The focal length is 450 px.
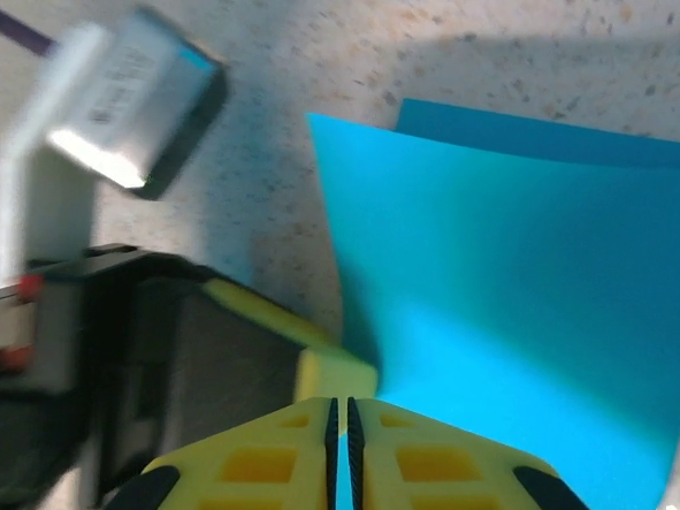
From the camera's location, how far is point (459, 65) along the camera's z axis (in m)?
0.125

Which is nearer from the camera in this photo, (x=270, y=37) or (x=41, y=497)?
(x=41, y=497)

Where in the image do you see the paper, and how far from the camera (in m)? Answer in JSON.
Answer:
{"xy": [507, 305], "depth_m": 0.122}

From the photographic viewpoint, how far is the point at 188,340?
0.113 m

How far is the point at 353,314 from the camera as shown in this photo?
154 mm

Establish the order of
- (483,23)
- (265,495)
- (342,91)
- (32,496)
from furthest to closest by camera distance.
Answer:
(342,91), (483,23), (32,496), (265,495)

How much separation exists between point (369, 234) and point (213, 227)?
82mm

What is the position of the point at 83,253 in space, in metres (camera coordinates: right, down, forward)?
(-0.076, 0.000, 0.133)

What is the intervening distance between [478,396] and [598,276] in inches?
1.85

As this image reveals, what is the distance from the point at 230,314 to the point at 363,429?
53 millimetres

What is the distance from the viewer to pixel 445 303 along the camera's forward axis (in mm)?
133

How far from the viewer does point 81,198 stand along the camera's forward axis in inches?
5.08

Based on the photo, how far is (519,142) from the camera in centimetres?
11.7

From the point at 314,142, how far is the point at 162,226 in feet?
0.340

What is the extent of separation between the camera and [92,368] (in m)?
0.104

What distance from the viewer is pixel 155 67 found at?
0.106m

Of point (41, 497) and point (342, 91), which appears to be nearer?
point (41, 497)

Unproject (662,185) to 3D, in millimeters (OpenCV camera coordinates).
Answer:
(71, -15, 98)
